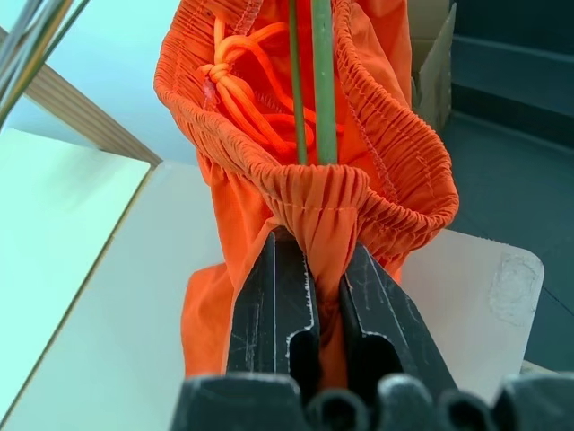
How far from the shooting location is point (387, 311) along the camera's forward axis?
0.063 metres

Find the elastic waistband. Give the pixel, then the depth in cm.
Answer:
(359, 193), 6.6 cm

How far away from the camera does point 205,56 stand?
0.140m

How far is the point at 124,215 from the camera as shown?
0.491 meters

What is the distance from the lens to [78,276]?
0.467 meters

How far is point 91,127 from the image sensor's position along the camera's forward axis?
52.3 centimetres

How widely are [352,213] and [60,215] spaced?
0.604m

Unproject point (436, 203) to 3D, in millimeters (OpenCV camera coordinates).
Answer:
(45, -3, 102)

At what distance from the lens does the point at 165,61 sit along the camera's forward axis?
0.133 metres

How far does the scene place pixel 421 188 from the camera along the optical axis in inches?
4.18

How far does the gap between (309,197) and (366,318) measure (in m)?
0.023

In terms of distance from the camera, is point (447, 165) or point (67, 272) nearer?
point (447, 165)

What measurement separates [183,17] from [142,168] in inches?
16.63

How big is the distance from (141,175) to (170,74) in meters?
0.420

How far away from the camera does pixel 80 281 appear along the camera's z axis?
1.514ft

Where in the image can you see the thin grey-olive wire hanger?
(324, 80)

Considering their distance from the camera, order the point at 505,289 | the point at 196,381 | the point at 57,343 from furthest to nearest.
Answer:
1. the point at 57,343
2. the point at 505,289
3. the point at 196,381

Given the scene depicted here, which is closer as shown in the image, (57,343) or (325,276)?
(325,276)

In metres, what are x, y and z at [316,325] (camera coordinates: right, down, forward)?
(0.006, 0.019, 0.060)
